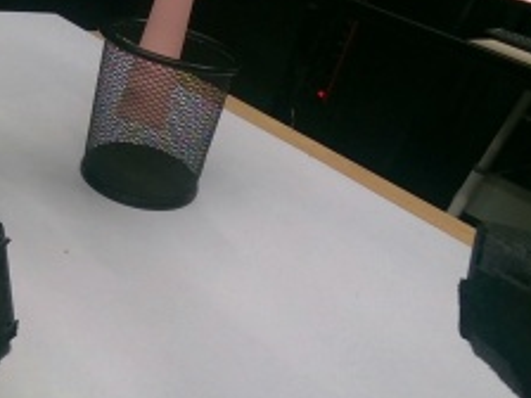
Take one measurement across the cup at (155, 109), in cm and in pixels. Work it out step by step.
Actual size ≈ 9.3 cm
Edges: (134, 204), (167, 58)
Size in pixels = √((167 − 134)² + (204 − 58)²) = 150 px
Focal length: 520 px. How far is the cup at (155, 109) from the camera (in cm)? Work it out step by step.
Distance = focal length × actual size ÷ size in pixels = 520 × 9.3 ÷ 150 = 32.2 cm
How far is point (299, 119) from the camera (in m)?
1.95
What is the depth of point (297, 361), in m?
0.25
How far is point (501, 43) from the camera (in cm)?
130.5
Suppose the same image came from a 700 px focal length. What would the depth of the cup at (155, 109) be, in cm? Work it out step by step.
Distance = focal length × actual size ÷ size in pixels = 700 × 9.3 ÷ 150 = 43.4 cm
